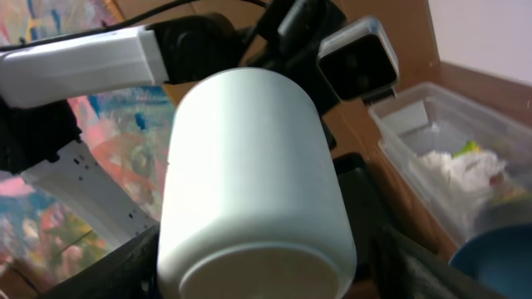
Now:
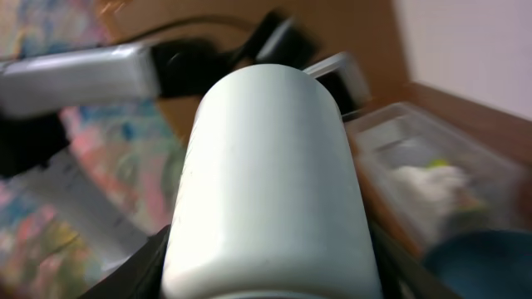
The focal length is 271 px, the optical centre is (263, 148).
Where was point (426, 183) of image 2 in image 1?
[458, 170]
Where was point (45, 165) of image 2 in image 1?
[55, 158]
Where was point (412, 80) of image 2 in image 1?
[439, 59]
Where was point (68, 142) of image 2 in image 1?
[78, 133]
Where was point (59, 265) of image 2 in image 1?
[81, 253]
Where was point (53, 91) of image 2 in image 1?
[57, 78]
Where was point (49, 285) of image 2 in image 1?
[73, 272]
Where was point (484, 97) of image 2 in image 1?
[523, 74]
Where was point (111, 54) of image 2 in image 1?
[115, 37]
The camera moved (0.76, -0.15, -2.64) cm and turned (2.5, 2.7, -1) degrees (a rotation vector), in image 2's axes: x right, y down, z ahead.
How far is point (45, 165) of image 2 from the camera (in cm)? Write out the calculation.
In image 1: (55, 158)
Lens distortion: small
Without the rotation = (55, 158) rotated by (-2.5, -2.7, 1) degrees = (33, 167)
Parallax in x = 33 - 45 = -12 px
Pixels from centre = 33 - 263 = -230 px
Depth = (focal length · move right - pixels from centre · move ahead) / parallax = (271 · 0.76 - (-230) · (-2.64)) / (-12) = (205.96 - 607.2) / (-12) = -401.24 / (-12) = 33.4 cm
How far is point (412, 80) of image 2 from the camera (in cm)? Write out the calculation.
In image 1: (439, 59)
Lens distortion: small
Without the rotation = (439, 59) rotated by (-2.5, -2.7, 1) degrees = (421, 77)
Parallax in x = 421 - 412 = 9 px, too small to triangulate
Estimated depth ≈ 91.0 cm
